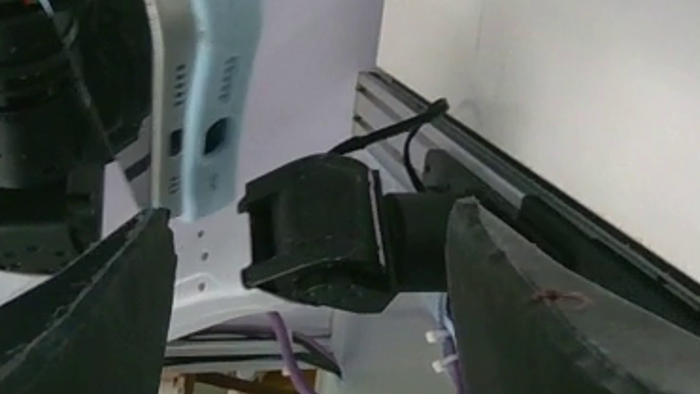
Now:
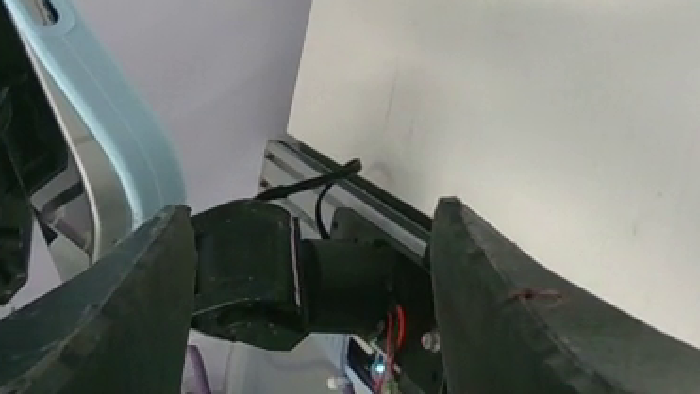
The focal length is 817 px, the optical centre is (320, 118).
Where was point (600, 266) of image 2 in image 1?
out of view
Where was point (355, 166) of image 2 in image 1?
[442, 106]
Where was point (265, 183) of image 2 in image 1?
[357, 119]
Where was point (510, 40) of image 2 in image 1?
out of view
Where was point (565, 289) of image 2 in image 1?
on the gripper
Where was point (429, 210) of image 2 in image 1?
[524, 157]
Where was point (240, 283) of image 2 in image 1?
[318, 248]
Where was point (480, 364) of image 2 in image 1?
on the gripper
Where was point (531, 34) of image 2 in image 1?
out of view
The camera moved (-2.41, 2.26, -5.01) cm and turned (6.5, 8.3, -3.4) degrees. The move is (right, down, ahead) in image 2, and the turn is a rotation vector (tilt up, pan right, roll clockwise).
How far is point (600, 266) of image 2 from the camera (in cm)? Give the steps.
Match in image 1: out of view, so can't triangulate
Estimated depth ≈ 38.0 cm
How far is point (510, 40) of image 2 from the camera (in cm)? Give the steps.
Match in image 1: out of view, so can't triangulate
Estimated depth ≈ 47.8 cm
